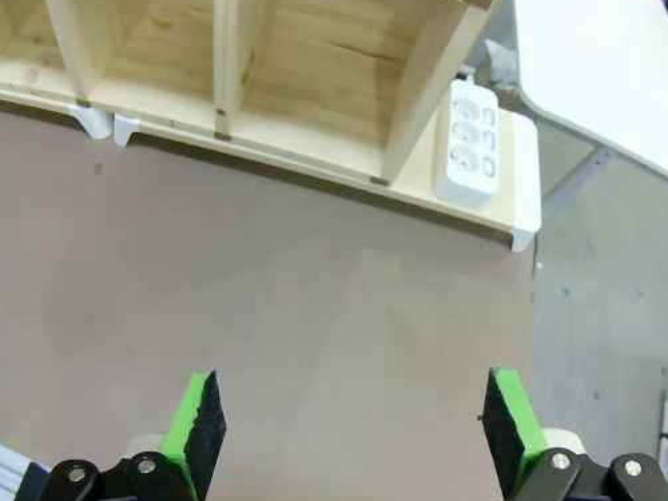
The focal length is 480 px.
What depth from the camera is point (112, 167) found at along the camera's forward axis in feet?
1.843

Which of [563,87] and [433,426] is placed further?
[563,87]

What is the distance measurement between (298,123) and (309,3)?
0.519 ft

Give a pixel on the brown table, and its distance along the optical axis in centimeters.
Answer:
(313, 279), 55.7 centimeters

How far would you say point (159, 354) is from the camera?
19.24 inches

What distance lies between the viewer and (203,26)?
1.907 feet

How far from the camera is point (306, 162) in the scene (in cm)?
55.4

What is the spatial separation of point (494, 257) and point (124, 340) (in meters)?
0.469

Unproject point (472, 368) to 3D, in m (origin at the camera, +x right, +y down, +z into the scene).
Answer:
(0.165, 0.141, 0.551)

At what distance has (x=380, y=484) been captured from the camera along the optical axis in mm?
477

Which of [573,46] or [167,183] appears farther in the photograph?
[573,46]

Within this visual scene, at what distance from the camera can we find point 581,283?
5.607 feet

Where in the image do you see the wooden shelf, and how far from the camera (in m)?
(313,0), 0.544 m

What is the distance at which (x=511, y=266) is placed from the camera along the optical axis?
0.618 metres

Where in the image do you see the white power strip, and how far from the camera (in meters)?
(472, 142), 0.572 meters

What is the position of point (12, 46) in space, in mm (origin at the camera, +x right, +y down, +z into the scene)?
(-452, -286, 528)

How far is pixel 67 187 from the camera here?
539 millimetres

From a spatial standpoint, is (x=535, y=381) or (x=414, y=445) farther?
(x=535, y=381)

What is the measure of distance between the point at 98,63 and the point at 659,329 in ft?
6.976

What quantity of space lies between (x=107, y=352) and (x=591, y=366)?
1.651m
